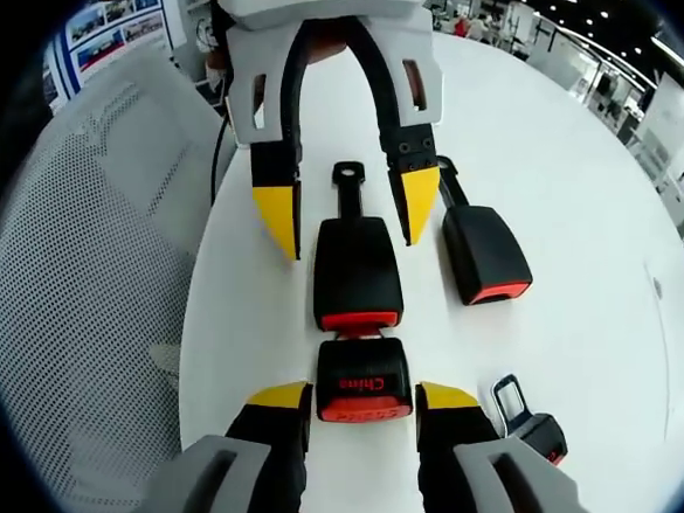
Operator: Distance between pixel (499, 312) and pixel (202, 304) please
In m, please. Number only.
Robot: 0.231
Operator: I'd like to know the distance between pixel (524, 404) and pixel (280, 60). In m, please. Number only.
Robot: 0.244
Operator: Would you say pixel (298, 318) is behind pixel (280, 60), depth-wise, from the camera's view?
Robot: yes
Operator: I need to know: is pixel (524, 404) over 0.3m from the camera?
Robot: no
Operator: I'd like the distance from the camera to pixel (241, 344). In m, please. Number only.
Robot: 0.158
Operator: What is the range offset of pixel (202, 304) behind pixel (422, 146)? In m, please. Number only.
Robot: 0.057
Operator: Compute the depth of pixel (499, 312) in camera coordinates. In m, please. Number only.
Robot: 0.158
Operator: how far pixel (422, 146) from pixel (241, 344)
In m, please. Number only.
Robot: 0.169
